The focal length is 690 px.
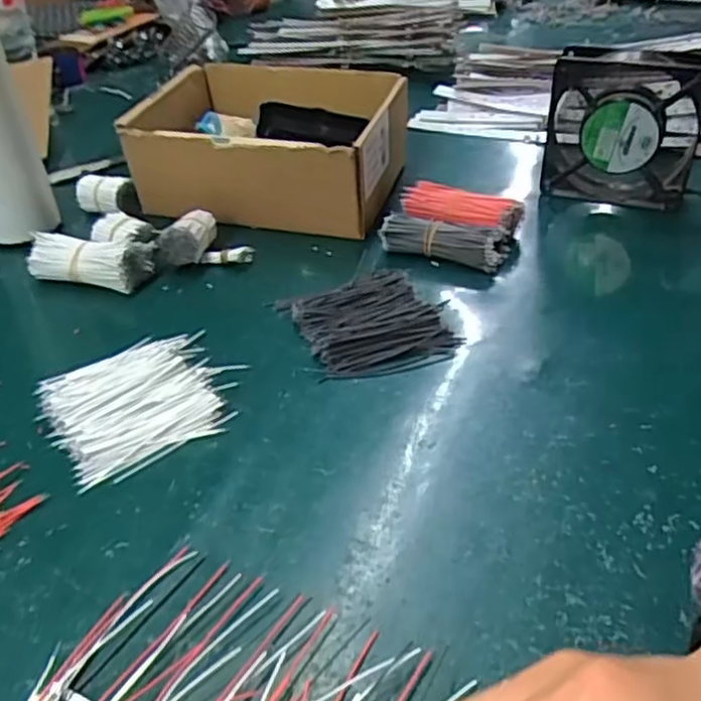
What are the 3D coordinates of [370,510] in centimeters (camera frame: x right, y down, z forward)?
(1.0, 8.4, 36.5)

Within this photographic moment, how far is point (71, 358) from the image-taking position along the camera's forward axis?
48.7 cm

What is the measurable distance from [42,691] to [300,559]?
12.3 cm

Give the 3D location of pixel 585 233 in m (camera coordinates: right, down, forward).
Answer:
(0.208, -0.104, 0.611)

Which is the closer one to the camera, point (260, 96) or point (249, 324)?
point (249, 324)

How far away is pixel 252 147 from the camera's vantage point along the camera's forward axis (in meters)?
0.563

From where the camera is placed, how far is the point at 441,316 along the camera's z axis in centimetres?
48.2

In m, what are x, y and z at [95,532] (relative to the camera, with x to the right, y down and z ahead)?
(-0.134, 0.096, 0.364)

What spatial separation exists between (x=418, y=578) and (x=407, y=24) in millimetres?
902

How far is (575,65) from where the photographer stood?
1.850 feet

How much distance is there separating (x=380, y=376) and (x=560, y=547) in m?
0.162

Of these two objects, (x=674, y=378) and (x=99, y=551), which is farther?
(x=674, y=378)

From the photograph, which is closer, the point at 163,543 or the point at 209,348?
the point at 163,543

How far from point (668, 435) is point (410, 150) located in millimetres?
448

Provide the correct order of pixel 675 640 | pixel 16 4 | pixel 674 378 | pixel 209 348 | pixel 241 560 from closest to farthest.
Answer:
1. pixel 675 640
2. pixel 241 560
3. pixel 674 378
4. pixel 209 348
5. pixel 16 4

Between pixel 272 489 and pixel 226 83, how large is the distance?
1.684 ft

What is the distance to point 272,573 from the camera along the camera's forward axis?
0.334 meters

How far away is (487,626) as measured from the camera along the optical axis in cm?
30.8

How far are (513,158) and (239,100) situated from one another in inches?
11.75

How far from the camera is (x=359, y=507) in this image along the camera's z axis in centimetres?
36.6

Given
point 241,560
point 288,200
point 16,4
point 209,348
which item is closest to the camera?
point 241,560

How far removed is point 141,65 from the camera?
107.8cm

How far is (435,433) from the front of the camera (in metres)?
0.401
